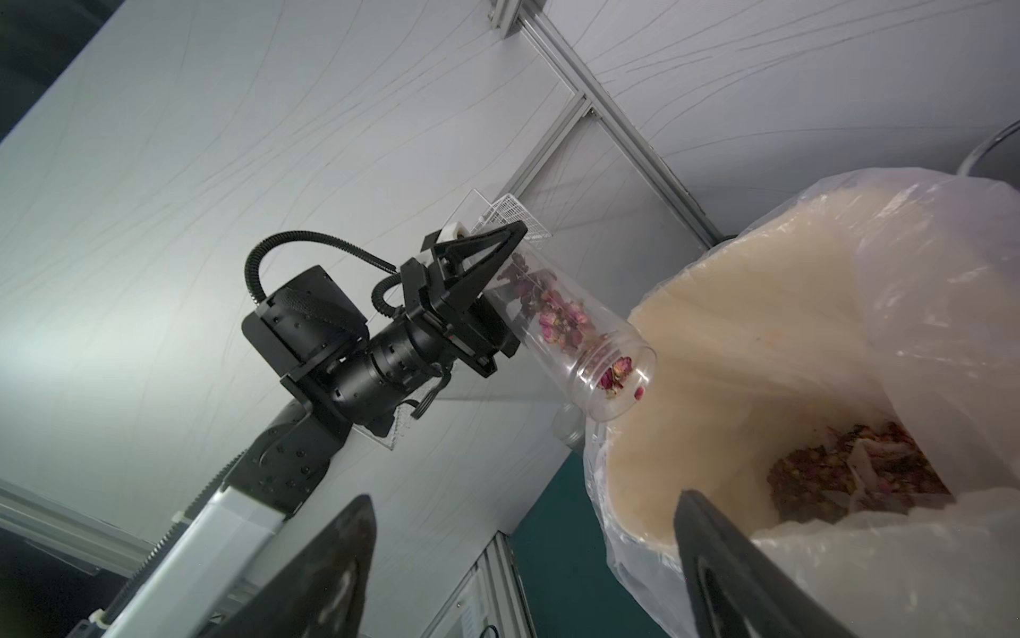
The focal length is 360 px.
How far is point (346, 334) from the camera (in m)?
0.279
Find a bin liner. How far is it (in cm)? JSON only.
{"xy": [938, 277], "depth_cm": 13.8}
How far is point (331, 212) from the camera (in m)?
0.577
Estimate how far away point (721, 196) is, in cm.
68.1
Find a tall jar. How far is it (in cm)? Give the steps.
Position in the image: (574, 336)
Opposite edges: (502, 269), (639, 399)
Apparent span = sqrt((639 - 502)**2 + (399 - 269)**2) = 189 px
Actual span ~ 12.9 cm
Distance = focal length * actual span / apparent span = 360 * 12.9 / 189 = 24.6 cm
